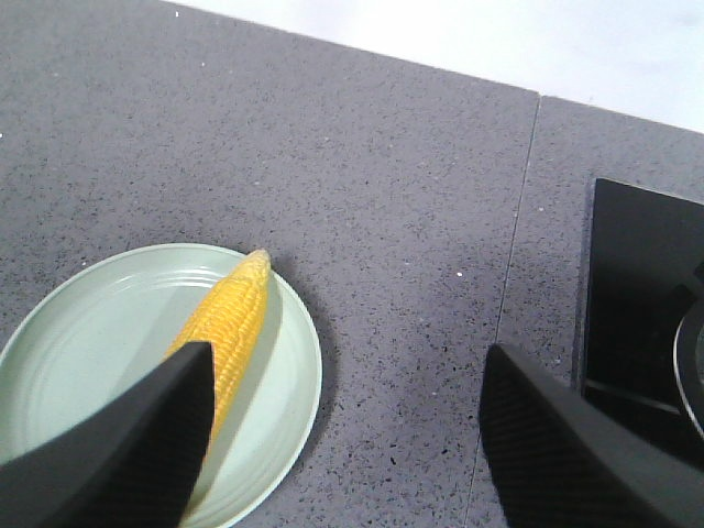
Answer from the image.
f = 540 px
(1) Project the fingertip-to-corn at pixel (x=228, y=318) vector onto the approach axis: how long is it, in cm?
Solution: approximately 19.3 centimeters
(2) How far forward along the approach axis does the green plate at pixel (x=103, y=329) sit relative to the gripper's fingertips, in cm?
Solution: approximately 22.5 centimeters
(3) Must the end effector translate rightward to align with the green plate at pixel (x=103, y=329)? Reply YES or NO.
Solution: NO
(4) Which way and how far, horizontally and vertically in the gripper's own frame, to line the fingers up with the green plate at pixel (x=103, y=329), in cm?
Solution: left 16.4 centimeters, down 11.3 centimeters
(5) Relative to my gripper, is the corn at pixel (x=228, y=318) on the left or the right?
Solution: left
